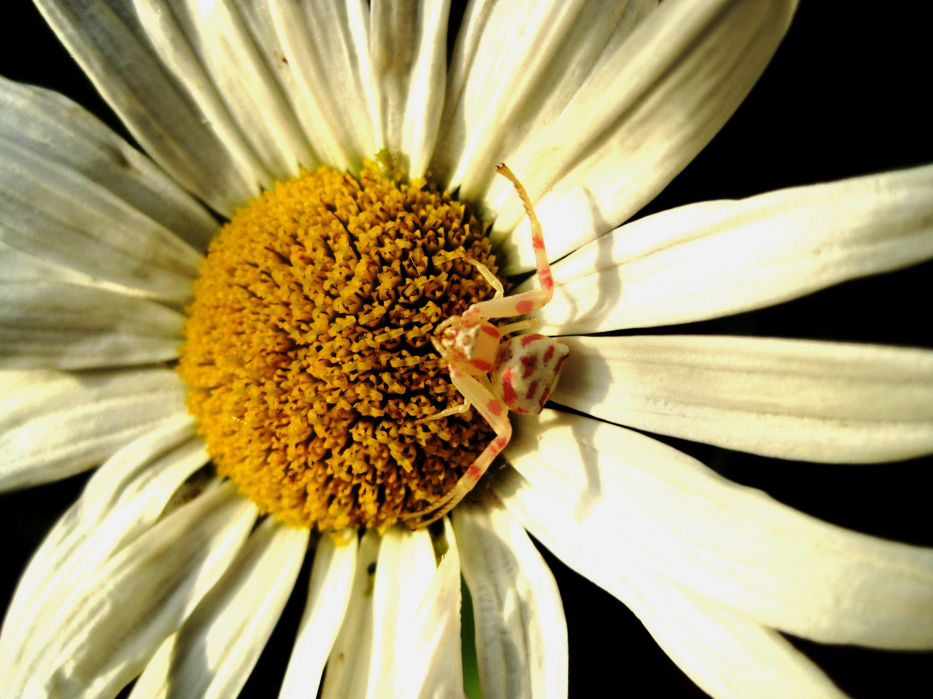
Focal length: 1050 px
Q: How far away from the viewer does the crab spider at [498, 362] sit? A rough figure will do. Use a full sentence.
A: The range from the camera to the crab spider at [498, 362] is 54 millimetres.
Q: Camera distance of pixel [575, 214]? A rough figure will do. Use a full sentence.
A: Pixel [575, 214] is at a depth of 53 millimetres.
Q: Determine the distance from pixel [129, 91] to the crab spider at [498, 362]. A rough figure will do. Use a full sentence.
A: Pixel [129, 91] and the crab spider at [498, 362] are 26 millimetres apart.
Q: Depth of pixel [340, 120] from the viewer? A rough figure will do. Use a full sentence.
A: In camera coordinates, pixel [340, 120] has a depth of 58 millimetres.
